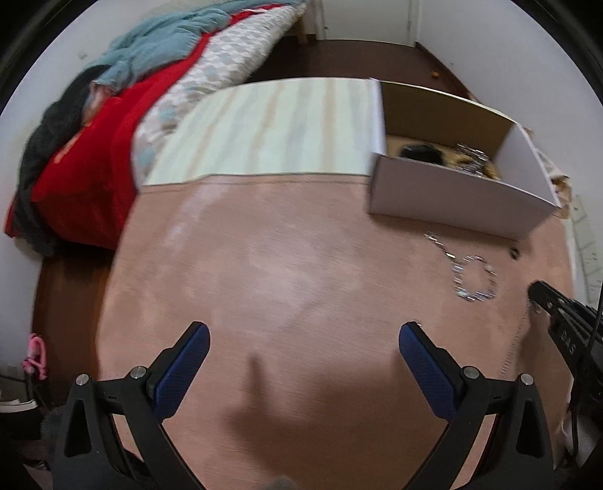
Relative to the camera, the point at column 221, row 354 sits at a depth of 0.163 meters.
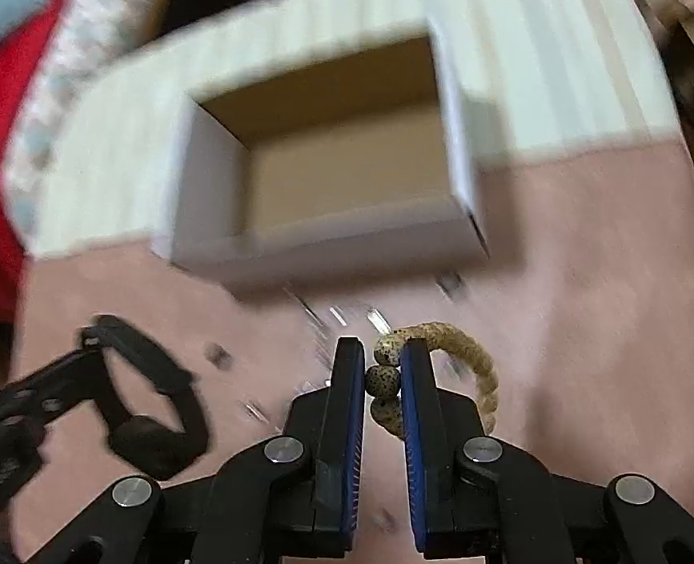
Relative to the camera, the point at column 24, row 140 sits at a depth of 0.489 meters.
